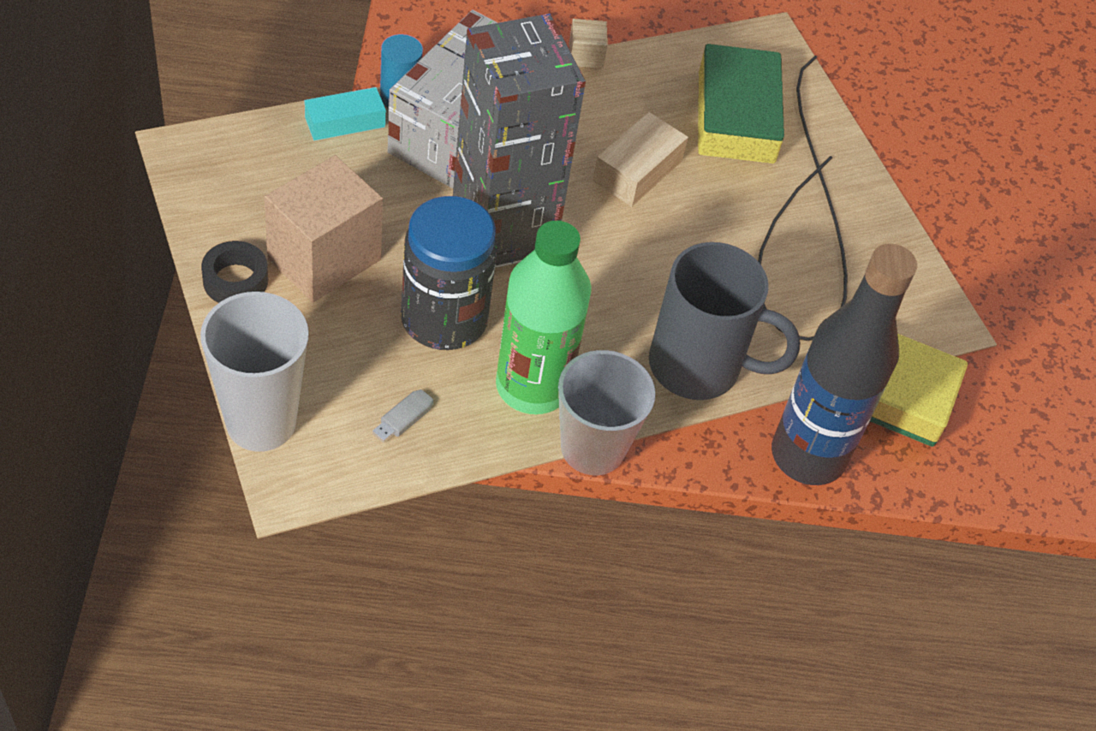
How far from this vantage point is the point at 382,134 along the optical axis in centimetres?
136.4

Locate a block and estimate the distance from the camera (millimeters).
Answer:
(344, 114), 1345 millimeters

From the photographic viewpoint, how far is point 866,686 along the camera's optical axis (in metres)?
1.915

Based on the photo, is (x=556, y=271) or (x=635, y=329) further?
(x=635, y=329)

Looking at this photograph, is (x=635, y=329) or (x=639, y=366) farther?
(x=635, y=329)

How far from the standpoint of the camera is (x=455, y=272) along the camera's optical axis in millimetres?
1162

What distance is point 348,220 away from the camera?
1.208m

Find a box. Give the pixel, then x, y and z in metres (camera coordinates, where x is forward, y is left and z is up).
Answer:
(517,127), at (1.163, 0.022, 0.173)

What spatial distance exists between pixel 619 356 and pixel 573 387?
42 mm

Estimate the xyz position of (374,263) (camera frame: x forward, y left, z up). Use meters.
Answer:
(1.280, 0.139, 0.082)

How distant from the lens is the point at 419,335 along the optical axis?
1.226 meters

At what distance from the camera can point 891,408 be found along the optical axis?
122.0 cm

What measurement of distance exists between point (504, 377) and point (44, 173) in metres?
0.564

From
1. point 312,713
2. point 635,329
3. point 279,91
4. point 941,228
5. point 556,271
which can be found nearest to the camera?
point 556,271

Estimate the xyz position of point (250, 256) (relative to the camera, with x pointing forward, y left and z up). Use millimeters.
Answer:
(1251, 233, 85)

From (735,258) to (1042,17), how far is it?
0.547 m

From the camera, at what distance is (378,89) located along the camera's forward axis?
1395 mm

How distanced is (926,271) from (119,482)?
1076 mm

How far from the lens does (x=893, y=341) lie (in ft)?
3.565
